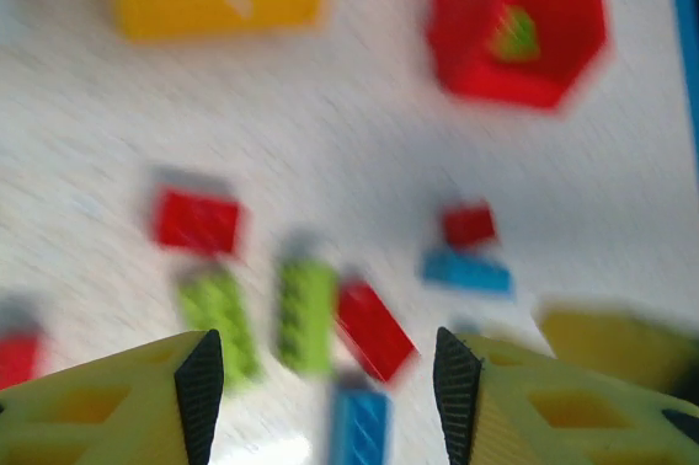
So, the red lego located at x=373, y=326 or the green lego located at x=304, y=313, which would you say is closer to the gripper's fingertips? the green lego
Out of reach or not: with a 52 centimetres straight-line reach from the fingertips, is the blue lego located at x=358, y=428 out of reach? no
